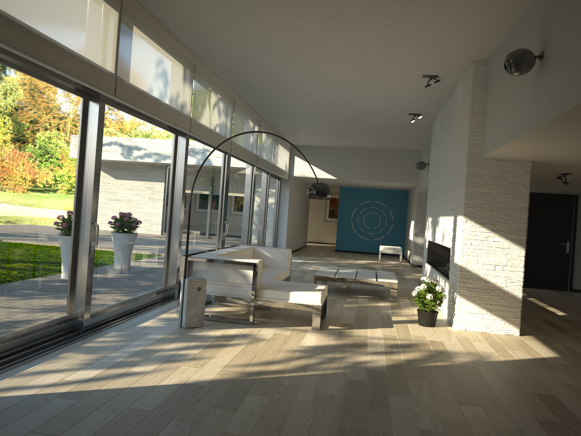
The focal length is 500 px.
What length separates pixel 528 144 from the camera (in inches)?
180

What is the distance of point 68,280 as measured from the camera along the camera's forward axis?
4.37 meters

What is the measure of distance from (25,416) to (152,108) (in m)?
3.34

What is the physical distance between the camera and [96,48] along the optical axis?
4106mm

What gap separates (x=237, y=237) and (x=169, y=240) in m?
2.96

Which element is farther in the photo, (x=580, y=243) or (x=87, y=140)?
(x=580, y=243)

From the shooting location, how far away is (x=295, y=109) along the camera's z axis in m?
9.10

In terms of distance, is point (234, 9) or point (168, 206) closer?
point (234, 9)

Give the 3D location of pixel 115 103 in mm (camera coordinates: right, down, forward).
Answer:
(-1657, -1021, 4763)

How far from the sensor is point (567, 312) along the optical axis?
24.5ft

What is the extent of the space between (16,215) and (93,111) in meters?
1.21

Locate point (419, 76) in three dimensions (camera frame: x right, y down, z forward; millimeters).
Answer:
(1652, -1737, 6468)

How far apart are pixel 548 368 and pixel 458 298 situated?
4.64 ft

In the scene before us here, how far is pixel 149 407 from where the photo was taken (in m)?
2.92

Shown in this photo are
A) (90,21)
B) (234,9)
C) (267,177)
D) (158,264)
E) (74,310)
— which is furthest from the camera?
(267,177)

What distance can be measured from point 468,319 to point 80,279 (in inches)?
161

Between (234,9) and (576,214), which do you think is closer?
(234,9)

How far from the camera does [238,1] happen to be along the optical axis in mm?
4537

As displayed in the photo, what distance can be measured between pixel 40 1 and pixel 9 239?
167 centimetres

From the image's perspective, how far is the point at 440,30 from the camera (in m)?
4.89

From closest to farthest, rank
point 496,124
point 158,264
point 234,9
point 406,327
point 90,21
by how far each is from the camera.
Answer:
point 90,21 → point 234,9 → point 496,124 → point 406,327 → point 158,264

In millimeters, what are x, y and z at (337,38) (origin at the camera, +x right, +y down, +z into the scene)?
(493, -1823, 5299)

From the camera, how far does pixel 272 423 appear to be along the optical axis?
2810 millimetres
